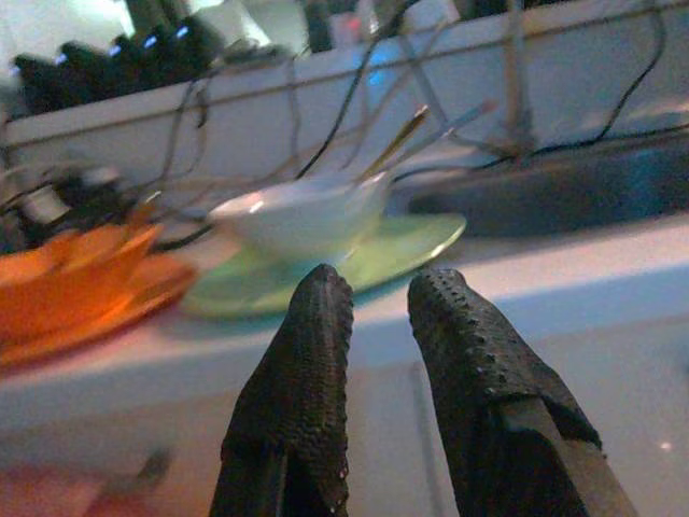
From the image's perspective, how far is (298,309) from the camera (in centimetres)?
8.4

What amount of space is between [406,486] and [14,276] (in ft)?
1.325

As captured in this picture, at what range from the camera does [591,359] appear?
293 millimetres

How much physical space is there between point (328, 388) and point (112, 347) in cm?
30.2

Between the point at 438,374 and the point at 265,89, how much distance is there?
71.3 cm

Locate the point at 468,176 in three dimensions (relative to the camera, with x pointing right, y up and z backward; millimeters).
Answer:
(200, 138, -720)

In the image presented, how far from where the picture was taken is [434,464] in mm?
331

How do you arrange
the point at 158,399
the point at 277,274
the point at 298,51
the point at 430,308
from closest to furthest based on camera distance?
the point at 430,308 → the point at 158,399 → the point at 277,274 → the point at 298,51

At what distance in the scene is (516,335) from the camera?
73mm

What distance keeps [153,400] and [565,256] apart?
304mm

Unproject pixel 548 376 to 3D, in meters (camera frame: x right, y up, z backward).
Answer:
(0.030, -0.017, -0.064)

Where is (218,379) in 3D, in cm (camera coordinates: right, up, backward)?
(-8.5, -7.9, -28.6)

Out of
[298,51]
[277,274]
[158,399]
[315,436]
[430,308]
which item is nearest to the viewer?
[315,436]

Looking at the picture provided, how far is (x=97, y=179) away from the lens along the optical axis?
70.1cm

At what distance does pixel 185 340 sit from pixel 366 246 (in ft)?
0.572

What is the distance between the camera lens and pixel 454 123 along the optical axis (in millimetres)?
736

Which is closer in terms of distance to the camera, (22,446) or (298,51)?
(22,446)

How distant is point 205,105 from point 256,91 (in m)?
0.091

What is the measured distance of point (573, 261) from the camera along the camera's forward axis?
30.4 centimetres

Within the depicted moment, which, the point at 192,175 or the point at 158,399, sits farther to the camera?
the point at 192,175

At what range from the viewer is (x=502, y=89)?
0.722m

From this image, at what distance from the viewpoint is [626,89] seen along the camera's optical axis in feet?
2.403
